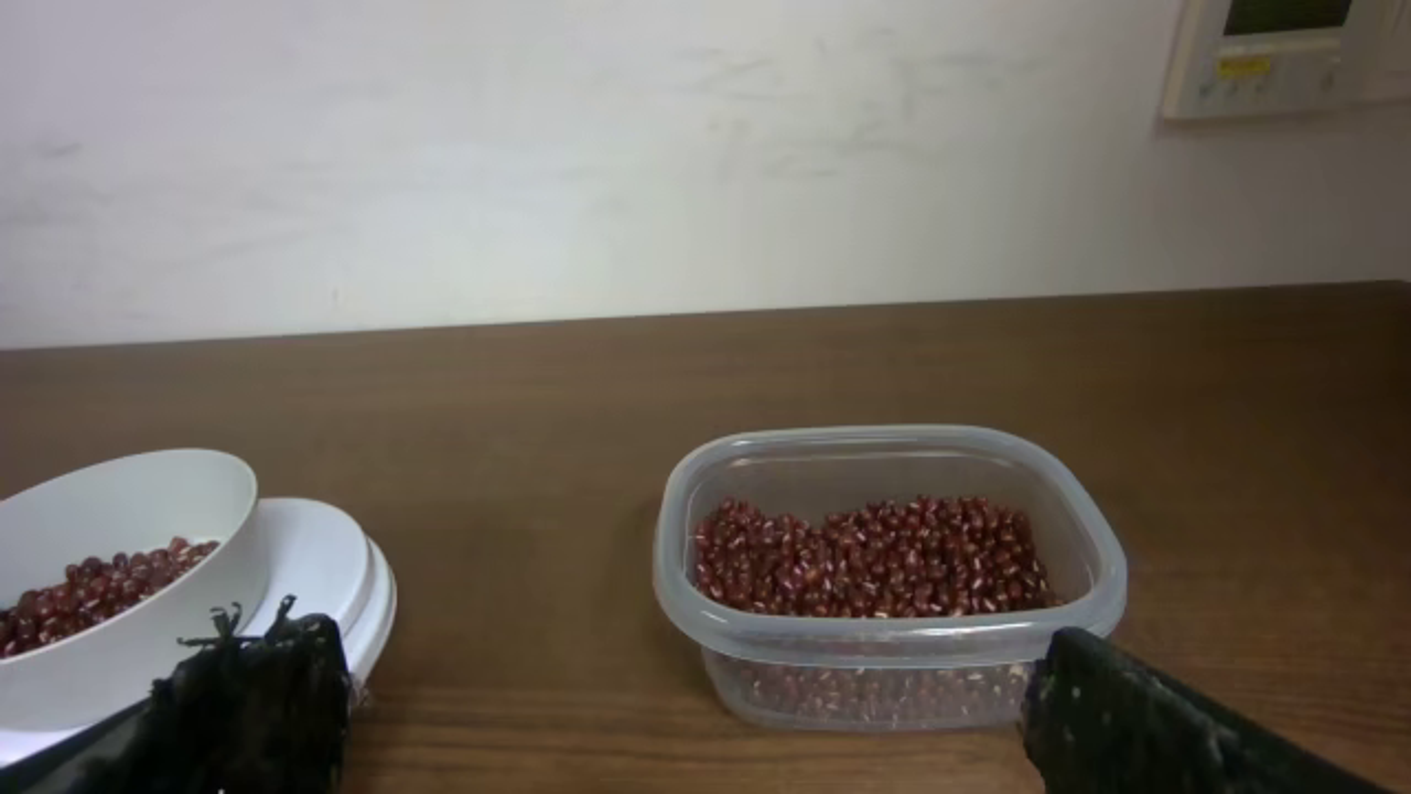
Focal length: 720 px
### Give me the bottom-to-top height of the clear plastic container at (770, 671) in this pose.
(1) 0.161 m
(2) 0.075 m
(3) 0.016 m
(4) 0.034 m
(2)

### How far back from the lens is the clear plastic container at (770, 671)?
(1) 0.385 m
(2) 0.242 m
(2)

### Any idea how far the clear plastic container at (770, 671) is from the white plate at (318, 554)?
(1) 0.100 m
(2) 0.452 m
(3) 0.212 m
(3)

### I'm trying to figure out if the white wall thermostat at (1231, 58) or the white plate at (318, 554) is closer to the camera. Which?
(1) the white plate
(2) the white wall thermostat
(1)

